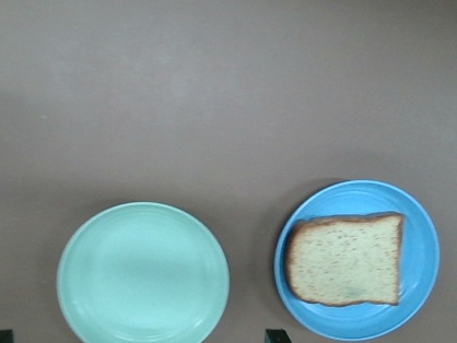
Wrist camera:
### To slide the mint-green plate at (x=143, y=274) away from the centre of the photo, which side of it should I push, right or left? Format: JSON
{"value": "right"}

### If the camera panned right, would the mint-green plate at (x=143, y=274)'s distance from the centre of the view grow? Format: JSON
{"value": "yes"}

